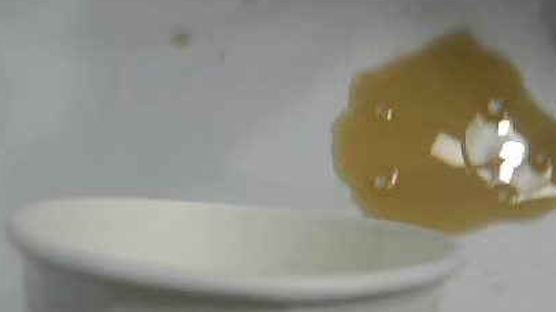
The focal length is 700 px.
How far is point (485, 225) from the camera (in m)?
0.191
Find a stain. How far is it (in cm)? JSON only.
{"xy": [445, 145], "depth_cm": 19.6}
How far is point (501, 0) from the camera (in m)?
0.204
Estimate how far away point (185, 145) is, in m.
0.194
